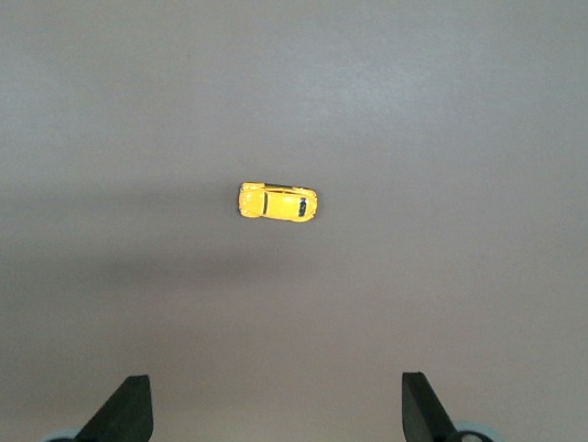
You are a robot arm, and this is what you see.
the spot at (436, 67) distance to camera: 56.8 cm
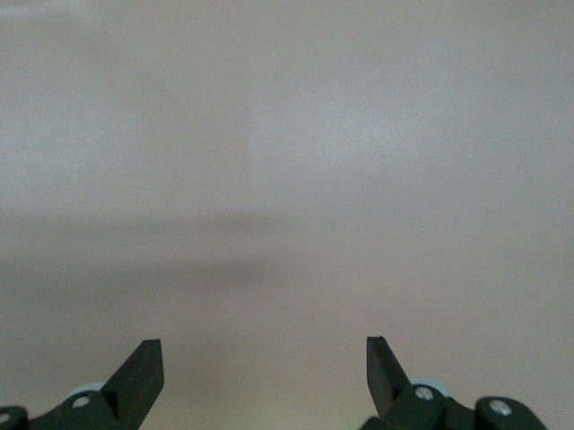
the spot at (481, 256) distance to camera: 63.6 cm
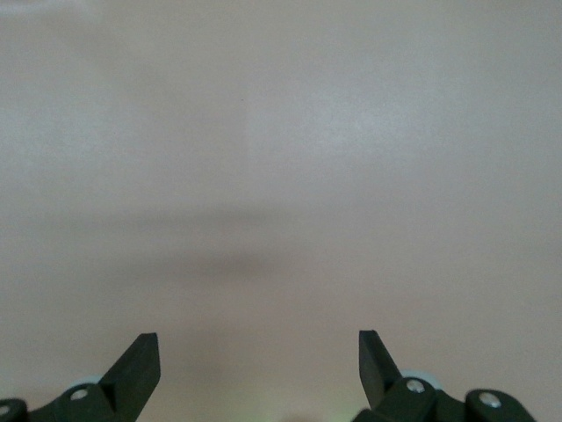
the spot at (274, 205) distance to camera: 64.9 cm
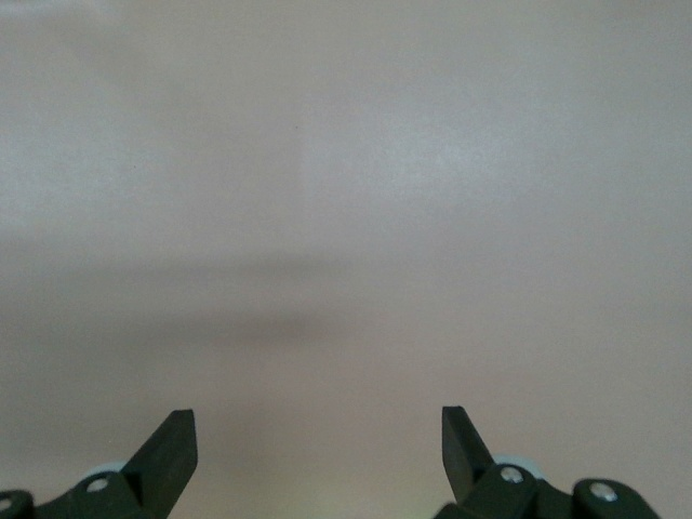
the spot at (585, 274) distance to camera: 62.8 cm
